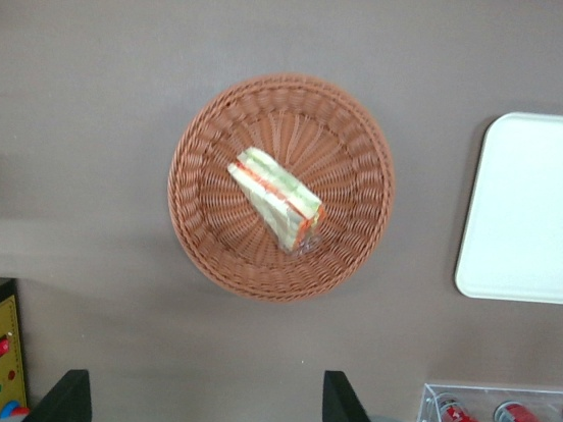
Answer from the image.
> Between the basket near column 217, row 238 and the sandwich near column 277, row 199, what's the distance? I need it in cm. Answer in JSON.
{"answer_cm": 13.4}
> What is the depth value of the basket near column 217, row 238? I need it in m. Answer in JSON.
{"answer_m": 0.567}
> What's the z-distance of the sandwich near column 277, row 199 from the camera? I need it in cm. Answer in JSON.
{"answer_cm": 46.6}
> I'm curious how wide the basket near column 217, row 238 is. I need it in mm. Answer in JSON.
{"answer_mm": 292}
